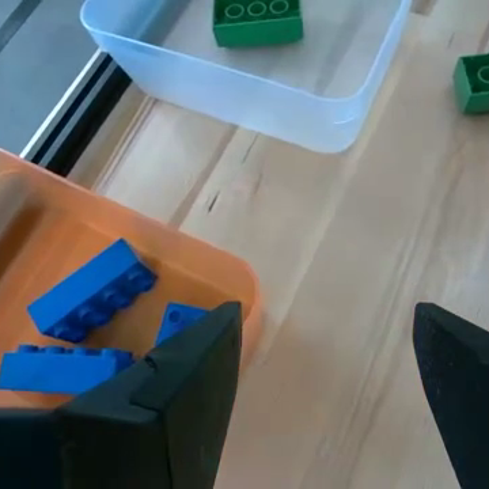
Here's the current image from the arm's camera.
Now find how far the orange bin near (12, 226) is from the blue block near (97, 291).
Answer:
9.3 cm.
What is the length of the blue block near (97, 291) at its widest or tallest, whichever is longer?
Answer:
6.2 cm.
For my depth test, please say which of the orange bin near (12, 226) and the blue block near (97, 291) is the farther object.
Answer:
The orange bin.
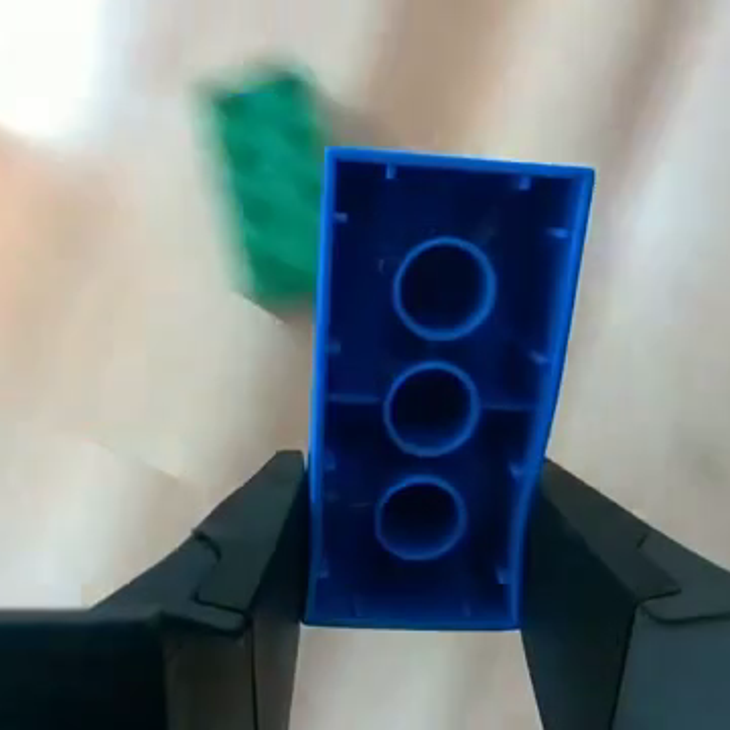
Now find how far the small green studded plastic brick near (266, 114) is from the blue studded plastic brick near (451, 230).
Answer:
11.8 cm.
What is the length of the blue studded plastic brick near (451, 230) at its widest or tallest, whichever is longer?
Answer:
6.2 cm.
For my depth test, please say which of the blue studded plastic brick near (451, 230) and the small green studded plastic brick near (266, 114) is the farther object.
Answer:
The small green studded plastic brick.
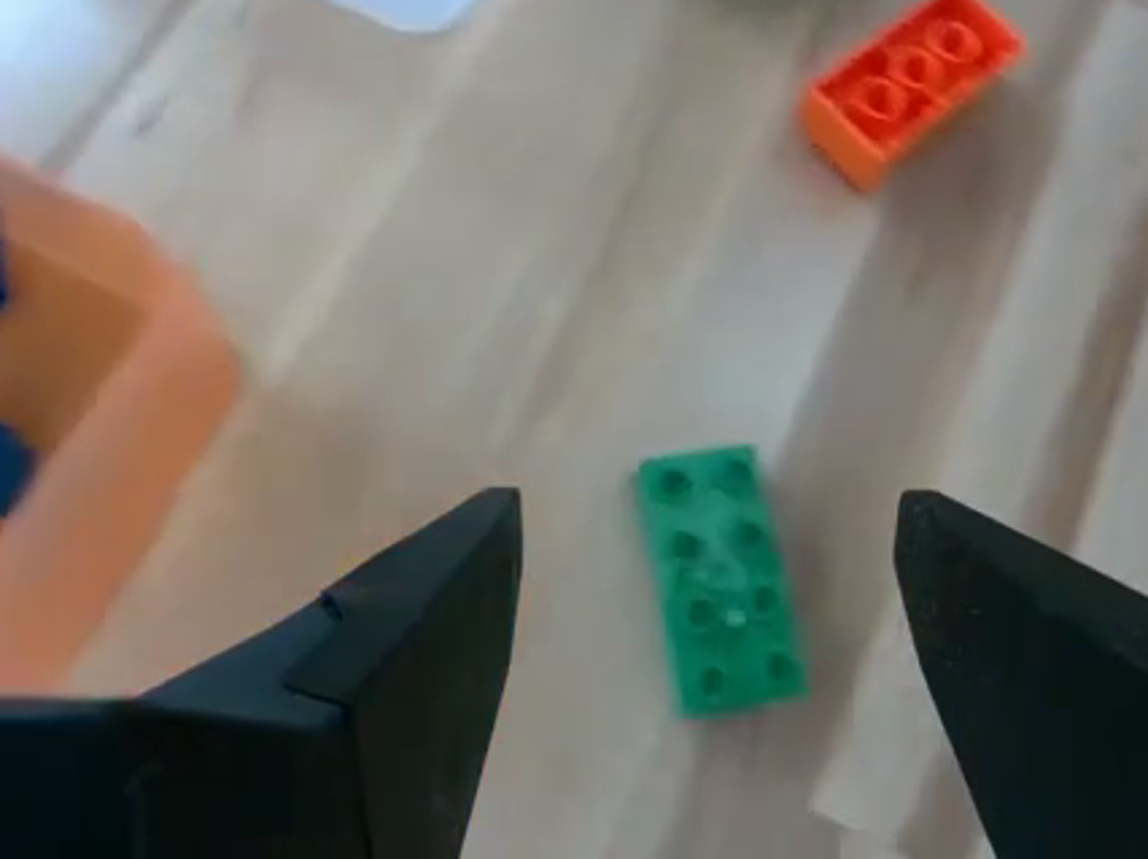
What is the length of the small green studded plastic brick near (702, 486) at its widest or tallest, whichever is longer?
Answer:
6.3 cm.
